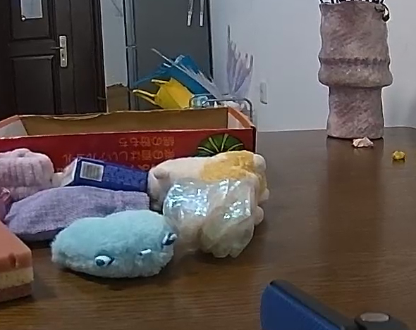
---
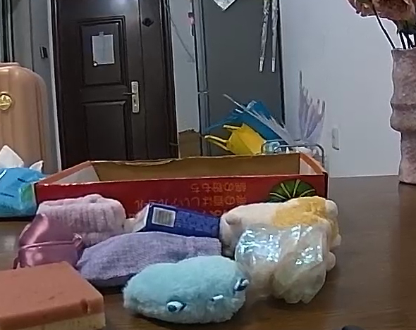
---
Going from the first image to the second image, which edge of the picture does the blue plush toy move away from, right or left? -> left
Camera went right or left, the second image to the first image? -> right
